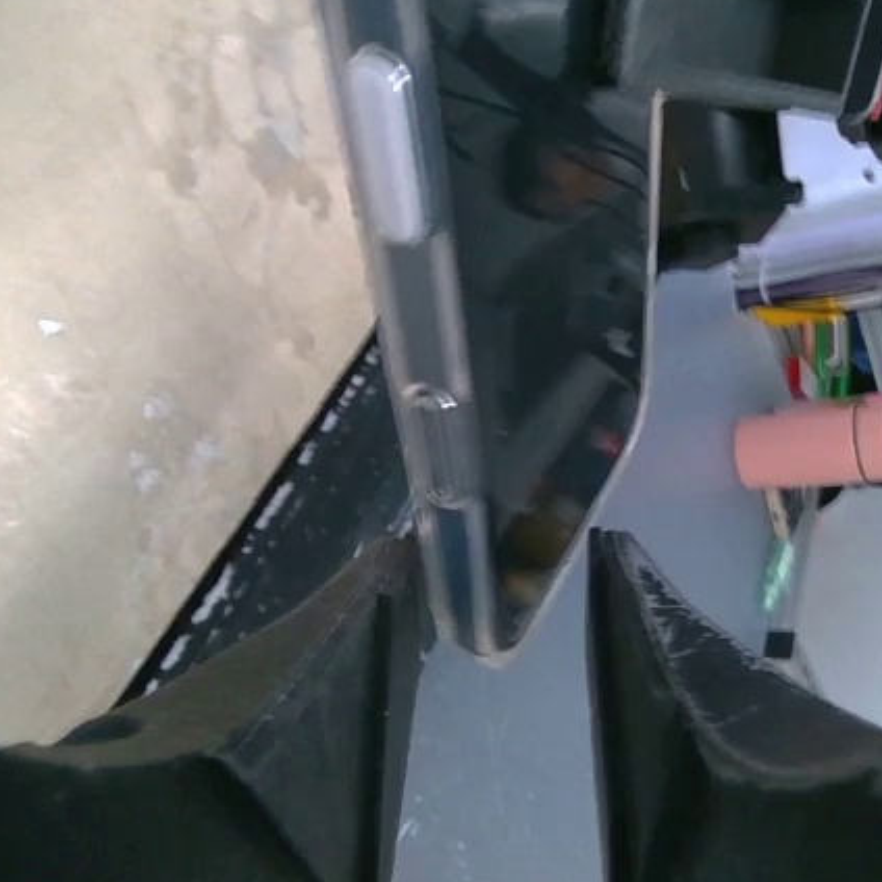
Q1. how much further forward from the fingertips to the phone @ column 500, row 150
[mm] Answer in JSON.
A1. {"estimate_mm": 16}

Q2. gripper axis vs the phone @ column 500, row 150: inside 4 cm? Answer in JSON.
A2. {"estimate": false}

